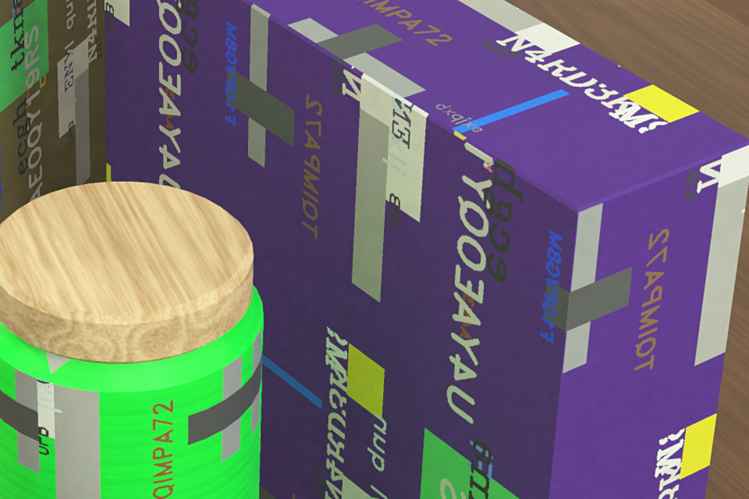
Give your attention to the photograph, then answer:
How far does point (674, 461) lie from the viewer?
0.704m

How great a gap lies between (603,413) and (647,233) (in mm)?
53

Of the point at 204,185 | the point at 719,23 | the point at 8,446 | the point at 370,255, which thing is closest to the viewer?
the point at 8,446

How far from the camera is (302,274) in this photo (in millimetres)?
736

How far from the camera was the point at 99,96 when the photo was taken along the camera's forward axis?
0.939m

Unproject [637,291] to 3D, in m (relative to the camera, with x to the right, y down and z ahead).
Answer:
(0.067, 0.011, 0.658)

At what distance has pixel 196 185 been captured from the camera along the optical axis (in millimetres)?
768

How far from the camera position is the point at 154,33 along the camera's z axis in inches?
29.95

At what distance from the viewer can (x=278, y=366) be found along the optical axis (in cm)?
76.2

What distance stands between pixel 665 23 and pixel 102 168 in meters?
0.271

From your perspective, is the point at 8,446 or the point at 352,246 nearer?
the point at 8,446

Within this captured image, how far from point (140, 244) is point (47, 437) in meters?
0.054

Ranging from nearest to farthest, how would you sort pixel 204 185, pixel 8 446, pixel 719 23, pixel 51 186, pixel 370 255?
pixel 8 446, pixel 370 255, pixel 204 185, pixel 51 186, pixel 719 23

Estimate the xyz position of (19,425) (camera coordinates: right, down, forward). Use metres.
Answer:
(-0.089, 0.044, 0.649)

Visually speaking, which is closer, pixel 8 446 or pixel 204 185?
pixel 8 446

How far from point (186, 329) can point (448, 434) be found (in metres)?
0.099

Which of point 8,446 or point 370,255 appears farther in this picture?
point 370,255

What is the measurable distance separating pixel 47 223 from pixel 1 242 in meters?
0.015

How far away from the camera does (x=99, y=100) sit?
3.084 ft

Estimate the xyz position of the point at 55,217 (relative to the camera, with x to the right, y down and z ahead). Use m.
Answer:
(-0.081, -0.008, 0.664)

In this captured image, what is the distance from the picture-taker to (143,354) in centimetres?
63.3

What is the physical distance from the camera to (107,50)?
0.786 metres

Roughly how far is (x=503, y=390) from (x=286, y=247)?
9.4cm
